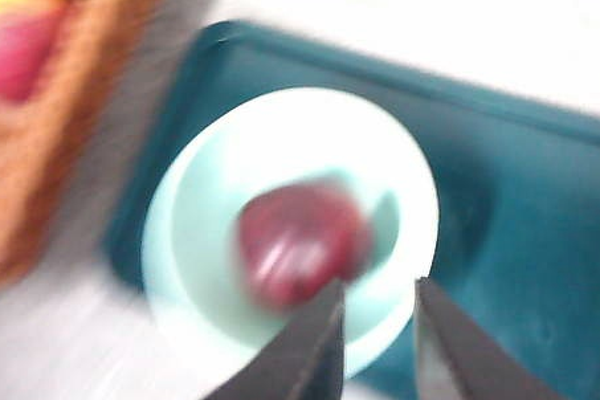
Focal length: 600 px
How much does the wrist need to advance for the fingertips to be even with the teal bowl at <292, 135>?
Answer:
~15.9 cm.
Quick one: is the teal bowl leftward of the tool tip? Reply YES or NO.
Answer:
YES.
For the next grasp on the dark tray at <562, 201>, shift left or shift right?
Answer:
Right.
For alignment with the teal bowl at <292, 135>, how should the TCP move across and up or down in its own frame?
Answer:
Left by 4.1 cm / down by 2.1 cm.
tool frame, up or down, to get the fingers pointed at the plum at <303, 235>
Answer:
Down.
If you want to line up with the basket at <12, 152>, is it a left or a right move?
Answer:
Left.
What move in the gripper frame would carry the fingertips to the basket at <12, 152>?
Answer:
Left by 16.7 cm / down by 2.6 cm / forward by 15.2 cm.
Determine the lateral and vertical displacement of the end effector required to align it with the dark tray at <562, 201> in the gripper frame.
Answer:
Right by 8.5 cm / down by 4.9 cm.
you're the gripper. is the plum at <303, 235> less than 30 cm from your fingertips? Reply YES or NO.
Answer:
YES.
